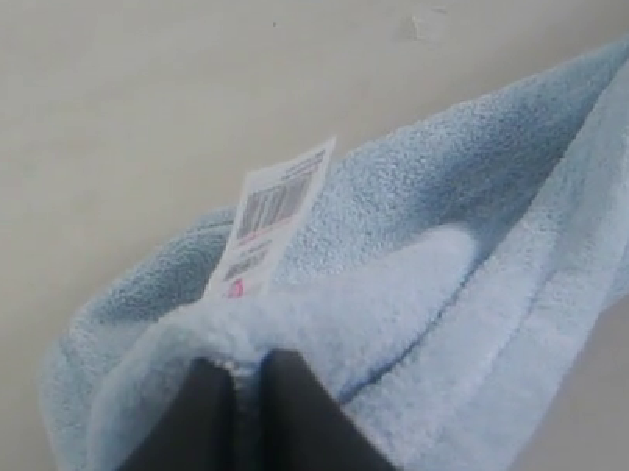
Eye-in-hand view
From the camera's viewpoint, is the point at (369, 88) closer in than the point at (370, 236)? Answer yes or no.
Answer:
No
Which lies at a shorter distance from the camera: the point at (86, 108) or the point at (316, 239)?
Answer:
The point at (316, 239)
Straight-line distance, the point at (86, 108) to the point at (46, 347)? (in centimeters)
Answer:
Around 13.0 centimetres
